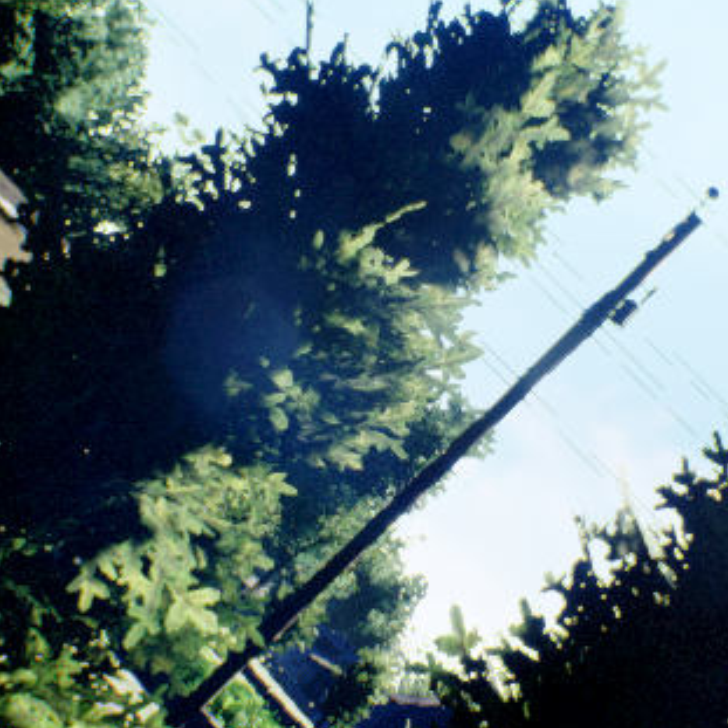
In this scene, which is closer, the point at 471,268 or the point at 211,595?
the point at 211,595

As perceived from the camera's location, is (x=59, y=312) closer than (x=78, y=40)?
Yes

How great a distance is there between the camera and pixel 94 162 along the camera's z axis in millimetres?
58460

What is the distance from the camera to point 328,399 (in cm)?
713

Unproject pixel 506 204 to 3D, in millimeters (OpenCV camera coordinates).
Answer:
(1294, -1429, 6599)

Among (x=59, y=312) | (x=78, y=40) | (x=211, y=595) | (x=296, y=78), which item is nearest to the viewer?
(x=211, y=595)

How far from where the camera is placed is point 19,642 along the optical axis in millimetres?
5361

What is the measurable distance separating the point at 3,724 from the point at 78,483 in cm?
172

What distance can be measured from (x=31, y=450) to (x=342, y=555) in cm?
401

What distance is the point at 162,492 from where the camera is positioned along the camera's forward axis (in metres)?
5.64

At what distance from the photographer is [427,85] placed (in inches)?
299

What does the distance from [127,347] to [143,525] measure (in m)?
1.41

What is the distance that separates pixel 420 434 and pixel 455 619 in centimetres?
7274

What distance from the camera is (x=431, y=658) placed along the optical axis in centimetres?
669

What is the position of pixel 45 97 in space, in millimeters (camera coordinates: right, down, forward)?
(-24736, -21065, 61397)

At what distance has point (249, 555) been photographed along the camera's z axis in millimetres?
6823

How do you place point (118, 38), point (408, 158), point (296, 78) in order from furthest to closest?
point (118, 38)
point (296, 78)
point (408, 158)

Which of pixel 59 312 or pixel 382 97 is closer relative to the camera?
pixel 59 312

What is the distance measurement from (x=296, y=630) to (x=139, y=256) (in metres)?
48.9

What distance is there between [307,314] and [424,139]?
2986 mm

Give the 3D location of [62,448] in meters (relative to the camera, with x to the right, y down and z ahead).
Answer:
(-2.47, 0.69, 6.45)

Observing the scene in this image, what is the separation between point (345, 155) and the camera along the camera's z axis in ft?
22.6

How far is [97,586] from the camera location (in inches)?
219
